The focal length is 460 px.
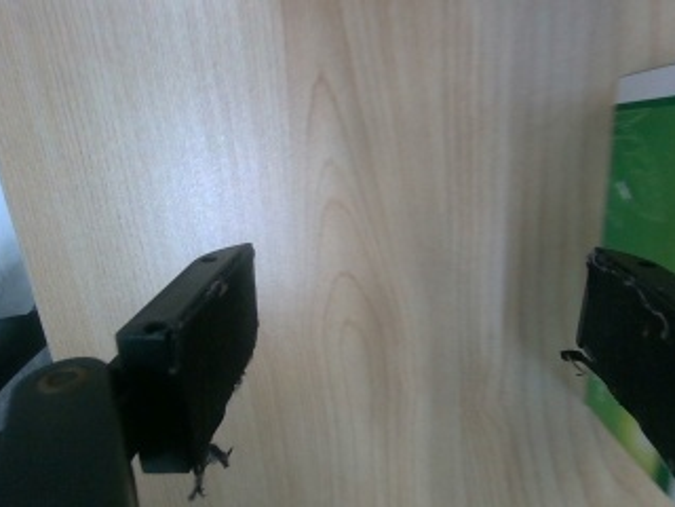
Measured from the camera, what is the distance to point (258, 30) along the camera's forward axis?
170mm

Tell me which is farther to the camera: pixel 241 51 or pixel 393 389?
pixel 393 389

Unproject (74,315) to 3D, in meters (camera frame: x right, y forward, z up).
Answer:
(-0.109, 0.199, -0.026)

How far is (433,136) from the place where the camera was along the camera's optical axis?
0.177 metres

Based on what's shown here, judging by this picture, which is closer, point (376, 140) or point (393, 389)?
point (376, 140)

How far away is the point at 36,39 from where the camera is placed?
0.568 ft

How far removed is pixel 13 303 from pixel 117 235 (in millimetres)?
149

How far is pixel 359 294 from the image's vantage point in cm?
19.3

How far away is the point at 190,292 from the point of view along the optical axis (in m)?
0.080

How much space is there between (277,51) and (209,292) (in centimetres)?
12.2

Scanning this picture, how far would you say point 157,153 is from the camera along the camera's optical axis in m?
0.182

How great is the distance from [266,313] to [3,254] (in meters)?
0.155

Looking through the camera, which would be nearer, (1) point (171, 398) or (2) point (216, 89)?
(1) point (171, 398)

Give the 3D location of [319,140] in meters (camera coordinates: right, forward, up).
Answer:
(-0.007, 0.179, 0.044)

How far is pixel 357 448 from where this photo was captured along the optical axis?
8.32 inches

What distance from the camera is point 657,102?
0.480 feet

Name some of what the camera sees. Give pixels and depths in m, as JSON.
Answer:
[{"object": "green panel", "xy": [665, 201], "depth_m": 0.143}]

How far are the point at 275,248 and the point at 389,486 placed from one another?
4.97 inches
